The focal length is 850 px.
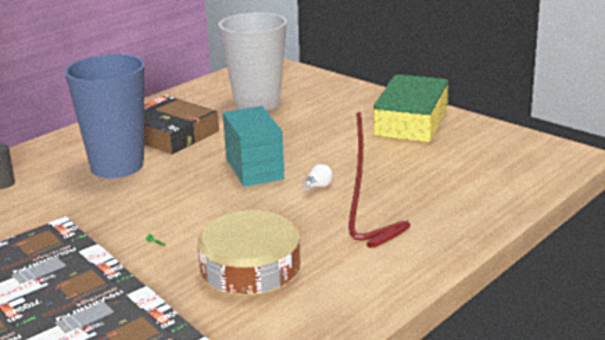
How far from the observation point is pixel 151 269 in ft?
2.395

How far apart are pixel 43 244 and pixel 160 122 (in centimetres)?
23.6

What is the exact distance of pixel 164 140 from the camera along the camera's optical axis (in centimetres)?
92.7

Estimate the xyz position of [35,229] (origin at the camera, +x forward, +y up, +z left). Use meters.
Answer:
(0.772, -0.054, 0.242)

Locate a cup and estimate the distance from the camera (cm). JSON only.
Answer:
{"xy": [254, 57], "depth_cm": 98.8}

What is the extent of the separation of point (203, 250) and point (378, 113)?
32.2 cm

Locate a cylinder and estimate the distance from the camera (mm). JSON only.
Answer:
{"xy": [0, 165], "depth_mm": 858}

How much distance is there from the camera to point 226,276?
68.3 centimetres

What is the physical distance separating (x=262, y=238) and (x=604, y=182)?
389mm

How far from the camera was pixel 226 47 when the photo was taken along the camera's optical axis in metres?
0.998

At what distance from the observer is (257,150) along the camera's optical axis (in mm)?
845

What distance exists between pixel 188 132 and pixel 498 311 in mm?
933

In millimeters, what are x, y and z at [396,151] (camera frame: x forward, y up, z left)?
(919, 20, -101)

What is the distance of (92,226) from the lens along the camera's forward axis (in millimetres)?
797

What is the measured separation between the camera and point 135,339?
629 mm

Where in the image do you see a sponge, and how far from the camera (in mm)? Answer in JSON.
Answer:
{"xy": [410, 107], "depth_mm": 928}

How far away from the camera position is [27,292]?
26.99 inches
